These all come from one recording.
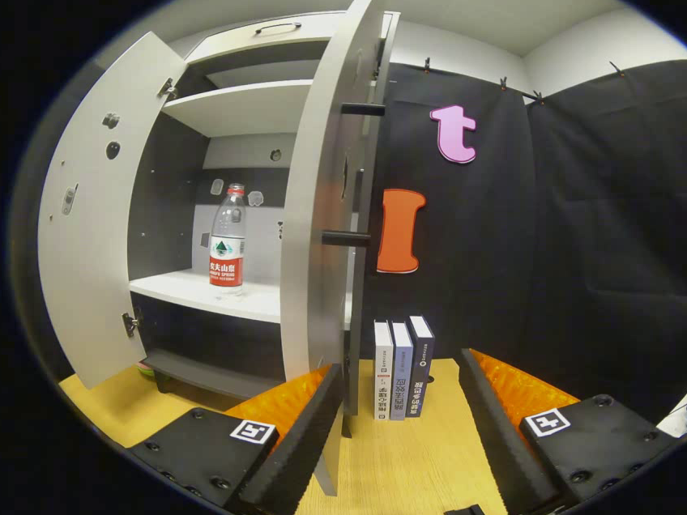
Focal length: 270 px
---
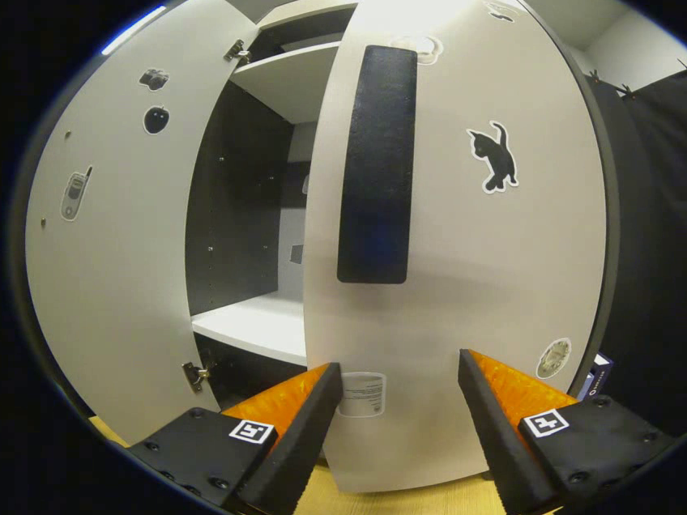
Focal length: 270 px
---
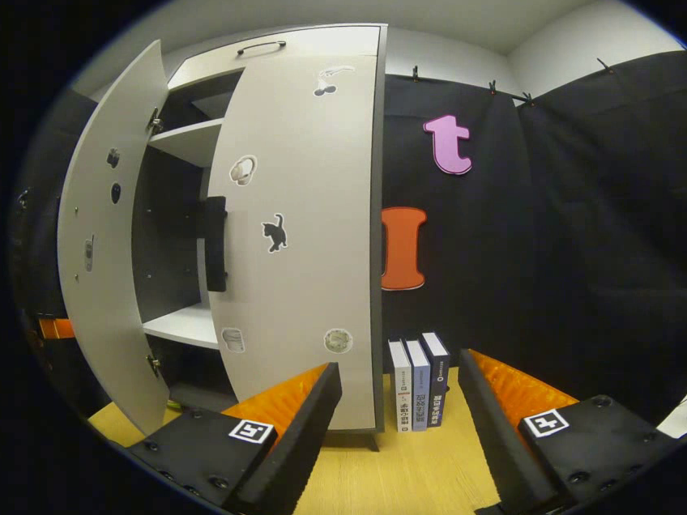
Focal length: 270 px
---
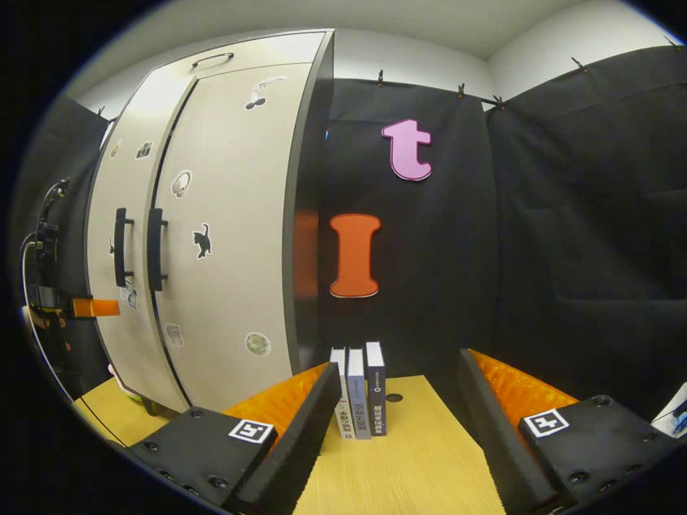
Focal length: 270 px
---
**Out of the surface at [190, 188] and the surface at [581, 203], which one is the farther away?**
the surface at [581, 203]

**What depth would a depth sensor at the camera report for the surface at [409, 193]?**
~88.0 cm

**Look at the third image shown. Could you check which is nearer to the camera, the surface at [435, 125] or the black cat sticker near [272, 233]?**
the black cat sticker near [272, 233]

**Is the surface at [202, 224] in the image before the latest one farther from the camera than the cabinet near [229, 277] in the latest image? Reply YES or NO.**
YES

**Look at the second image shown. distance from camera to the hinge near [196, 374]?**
~33.2 cm

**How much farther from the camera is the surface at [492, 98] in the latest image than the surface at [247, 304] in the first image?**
46.9 cm

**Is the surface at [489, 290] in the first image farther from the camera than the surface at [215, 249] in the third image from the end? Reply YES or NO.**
YES

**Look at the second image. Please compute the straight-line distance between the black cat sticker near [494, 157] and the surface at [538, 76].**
~13.3 cm

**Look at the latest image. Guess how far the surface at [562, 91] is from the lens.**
~50.9 cm

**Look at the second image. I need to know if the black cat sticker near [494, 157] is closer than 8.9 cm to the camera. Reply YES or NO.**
NO

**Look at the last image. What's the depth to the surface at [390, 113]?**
~86.5 cm

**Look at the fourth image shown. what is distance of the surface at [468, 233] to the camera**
~89.5 cm

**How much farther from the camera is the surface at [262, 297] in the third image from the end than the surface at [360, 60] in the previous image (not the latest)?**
18.8 cm

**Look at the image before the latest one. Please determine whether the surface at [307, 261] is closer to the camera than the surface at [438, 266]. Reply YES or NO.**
YES

